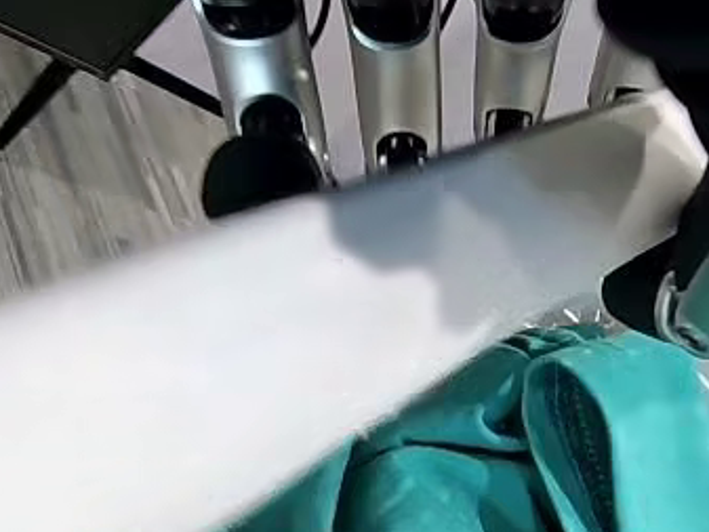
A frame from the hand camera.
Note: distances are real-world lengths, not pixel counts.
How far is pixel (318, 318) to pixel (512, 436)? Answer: Around 3.0 inches.
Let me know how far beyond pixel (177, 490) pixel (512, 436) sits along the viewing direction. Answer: Around 2.5 inches.
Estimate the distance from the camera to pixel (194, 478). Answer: Around 2.8 inches.
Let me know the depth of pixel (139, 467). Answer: Around 2.8 inches.
